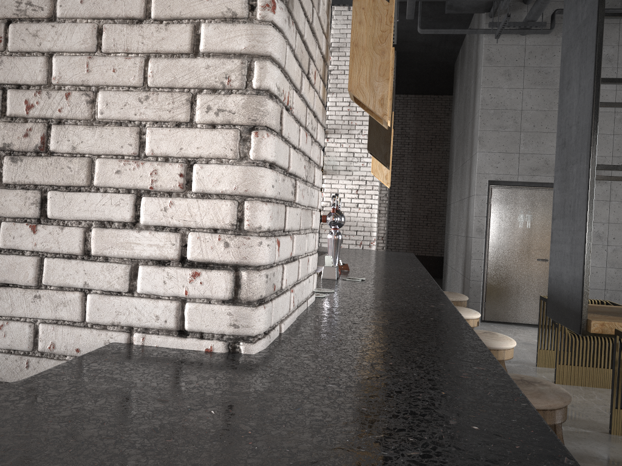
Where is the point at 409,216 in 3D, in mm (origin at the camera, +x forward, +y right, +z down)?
(14784, 2710, -156)

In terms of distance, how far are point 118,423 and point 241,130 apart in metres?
0.58

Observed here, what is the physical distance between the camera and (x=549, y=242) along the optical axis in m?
7.80

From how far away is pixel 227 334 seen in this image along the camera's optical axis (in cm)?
105

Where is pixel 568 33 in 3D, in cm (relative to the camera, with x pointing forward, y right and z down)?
(452, 216, -158)

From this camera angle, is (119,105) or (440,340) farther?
(440,340)

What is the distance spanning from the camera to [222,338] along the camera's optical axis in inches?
41.5

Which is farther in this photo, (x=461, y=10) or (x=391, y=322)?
(x=461, y=10)

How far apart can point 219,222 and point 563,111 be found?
4.28 metres

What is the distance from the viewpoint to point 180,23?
1.07m

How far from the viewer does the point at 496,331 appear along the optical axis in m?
7.27

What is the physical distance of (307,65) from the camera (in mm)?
1430

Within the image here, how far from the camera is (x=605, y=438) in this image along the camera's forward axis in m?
3.62

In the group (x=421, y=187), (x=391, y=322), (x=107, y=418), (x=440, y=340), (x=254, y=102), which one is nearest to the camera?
(x=107, y=418)

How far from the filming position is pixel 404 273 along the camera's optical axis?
306 centimetres

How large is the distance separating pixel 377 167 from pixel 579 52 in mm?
2020

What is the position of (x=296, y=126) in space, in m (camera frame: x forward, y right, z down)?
(1.30, -0.04, -0.23)

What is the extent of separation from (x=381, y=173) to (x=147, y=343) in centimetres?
270

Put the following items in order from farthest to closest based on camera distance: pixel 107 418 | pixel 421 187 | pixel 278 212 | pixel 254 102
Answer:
1. pixel 421 187
2. pixel 278 212
3. pixel 254 102
4. pixel 107 418

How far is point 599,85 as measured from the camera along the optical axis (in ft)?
12.7

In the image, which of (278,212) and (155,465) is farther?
(278,212)

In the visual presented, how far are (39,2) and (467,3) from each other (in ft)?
24.3

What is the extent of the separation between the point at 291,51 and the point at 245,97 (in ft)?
0.74
